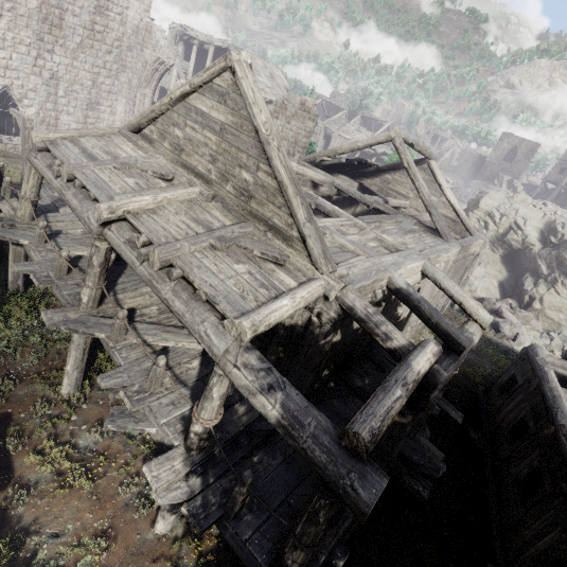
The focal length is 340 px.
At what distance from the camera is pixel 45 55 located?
65.7 feet

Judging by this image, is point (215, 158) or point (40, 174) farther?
point (40, 174)

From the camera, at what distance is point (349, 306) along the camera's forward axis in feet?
21.7

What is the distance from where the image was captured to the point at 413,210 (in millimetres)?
18697

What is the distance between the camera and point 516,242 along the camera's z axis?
23.4m

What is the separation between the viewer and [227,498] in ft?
19.7

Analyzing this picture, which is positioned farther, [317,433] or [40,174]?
[40,174]

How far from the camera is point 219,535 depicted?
7671 mm

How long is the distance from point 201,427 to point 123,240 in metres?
4.02

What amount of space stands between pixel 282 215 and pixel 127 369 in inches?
179

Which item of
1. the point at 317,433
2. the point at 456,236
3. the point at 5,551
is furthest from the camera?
the point at 456,236

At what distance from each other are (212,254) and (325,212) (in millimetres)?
6010

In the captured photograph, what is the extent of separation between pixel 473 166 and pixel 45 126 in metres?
63.6

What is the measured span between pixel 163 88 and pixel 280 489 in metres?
41.1

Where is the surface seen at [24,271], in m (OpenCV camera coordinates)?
(-6.43, -0.33, 8.76)

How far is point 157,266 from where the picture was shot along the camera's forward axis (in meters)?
6.41

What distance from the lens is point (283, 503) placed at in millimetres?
6133

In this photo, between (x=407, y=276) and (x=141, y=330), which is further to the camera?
(x=407, y=276)

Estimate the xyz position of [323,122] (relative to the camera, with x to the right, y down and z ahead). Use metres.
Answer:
(5.69, -22.55, 45.82)

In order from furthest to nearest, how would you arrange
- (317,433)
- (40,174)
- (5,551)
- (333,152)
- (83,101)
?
(83,101) → (333,152) → (40,174) → (5,551) → (317,433)

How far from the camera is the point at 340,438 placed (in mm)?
4527

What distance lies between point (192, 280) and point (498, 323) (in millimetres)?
18546

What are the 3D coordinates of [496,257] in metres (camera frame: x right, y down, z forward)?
(16.03, -2.04, 24.69)
